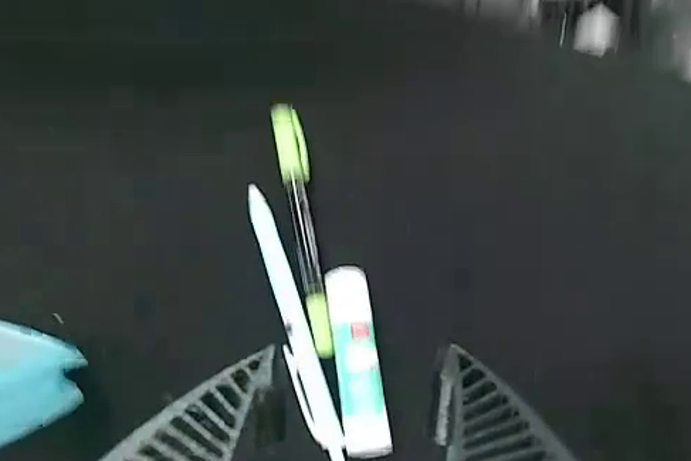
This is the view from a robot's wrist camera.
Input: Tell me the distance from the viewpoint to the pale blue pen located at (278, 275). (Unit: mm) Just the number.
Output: 302
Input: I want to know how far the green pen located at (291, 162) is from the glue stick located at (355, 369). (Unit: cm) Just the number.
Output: 11.0
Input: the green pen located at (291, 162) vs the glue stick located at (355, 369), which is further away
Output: green pen
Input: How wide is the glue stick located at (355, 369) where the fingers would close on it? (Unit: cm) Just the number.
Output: 1.9
